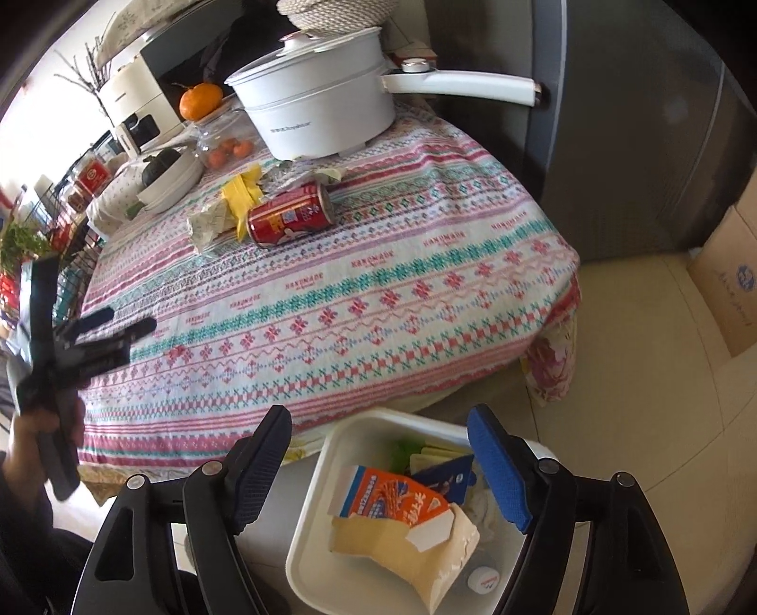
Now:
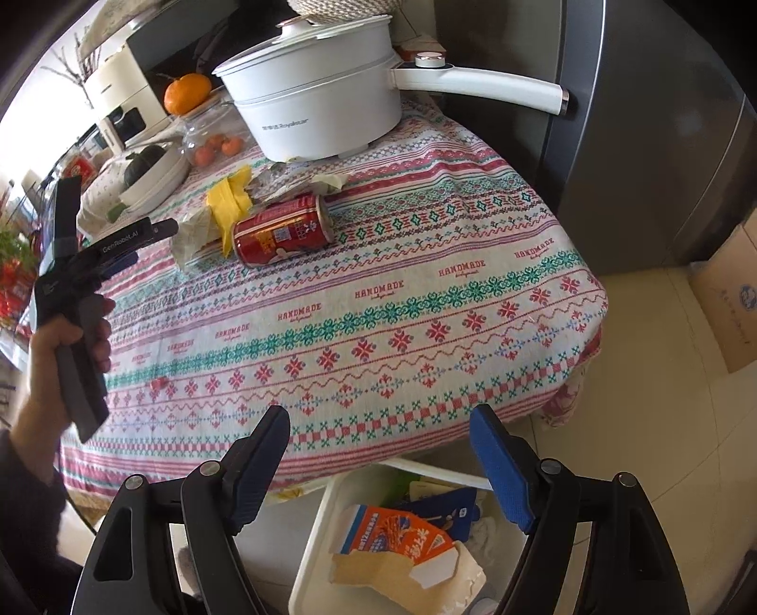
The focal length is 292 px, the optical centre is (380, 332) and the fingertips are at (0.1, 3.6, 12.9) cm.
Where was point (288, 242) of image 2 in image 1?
[295, 223]
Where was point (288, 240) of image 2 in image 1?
[295, 221]
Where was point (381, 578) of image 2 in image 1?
[381, 547]
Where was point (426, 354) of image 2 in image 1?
[412, 308]
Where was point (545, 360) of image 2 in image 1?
[519, 310]
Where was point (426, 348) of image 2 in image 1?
[411, 304]
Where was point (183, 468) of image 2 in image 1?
[195, 423]
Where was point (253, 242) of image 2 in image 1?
[264, 225]
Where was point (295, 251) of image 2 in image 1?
[301, 231]
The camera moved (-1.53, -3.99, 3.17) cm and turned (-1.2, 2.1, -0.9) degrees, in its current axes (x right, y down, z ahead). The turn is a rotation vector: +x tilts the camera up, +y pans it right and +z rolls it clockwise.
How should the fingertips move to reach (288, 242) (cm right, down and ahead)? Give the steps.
Match in image 1: (295, 223)
Lens distortion: too large to triangulate
Estimated depth: about 23.2 cm
Right of the camera: about -7.8 cm
Down from the camera: about -7.7 cm
Offset = (right, down, depth) - fingertips = (-7.8, -7.7, 23.2) - (0.1, 3.6, 12.9) = (-7.9, -11.3, 10.3) cm
Between the fingers? no
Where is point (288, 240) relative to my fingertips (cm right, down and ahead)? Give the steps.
Match in image 1: (295, 221)
Lens distortion: too large to triangulate
Estimated depth: about 23.0 cm
Right of the camera: about -7.8 cm
Down from the camera: about -7.9 cm
Offset = (right, down, depth) - fingertips = (-7.8, -7.9, 23.0) - (0.1, 3.6, 12.9) = (-7.9, -11.5, 10.1) cm
Between the fingers? no
